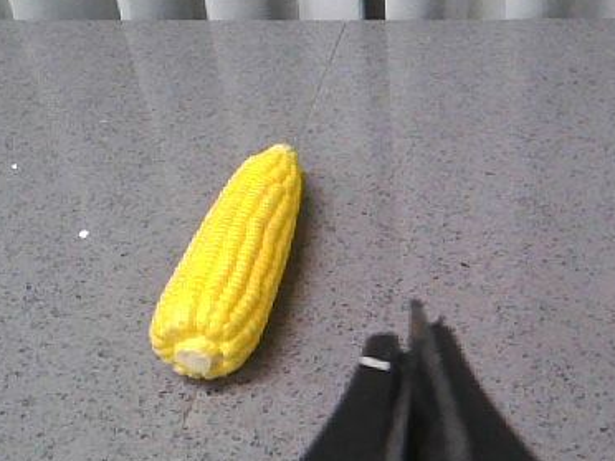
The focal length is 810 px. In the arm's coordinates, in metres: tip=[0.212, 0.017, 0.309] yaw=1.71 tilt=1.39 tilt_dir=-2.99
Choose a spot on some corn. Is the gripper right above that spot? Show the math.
Corn: pixel (214, 306)
Going straight down, the gripper lands: below the picture
Offset right in the picture ≈ -0.100 m
Offset up in the picture ≈ 0.203 m
Picture right, in the arm's axes = (cos(yaw), sin(yaw)) = (cos(1.71), sin(1.71)) = (-0.139, 0.990)
Picture up, in the arm's axes = (-sin(yaw), cos(yaw)) = (-0.990, -0.139)
Move = offset right × picture right + offset up × picture up = -0.100 × (-0.139, 0.990) + 0.203 × (-0.990, -0.139) = (-0.187, -0.127) m
Goal = tip + move = (0.212, 0.017) + (-0.187, -0.127) = (0.025, -0.110) m
Length of the move = √((-0.187)² + (-0.127)²) = 0.226 m
Lined up (within 0.02 m)? 0.226 ≥ 0.02, so no
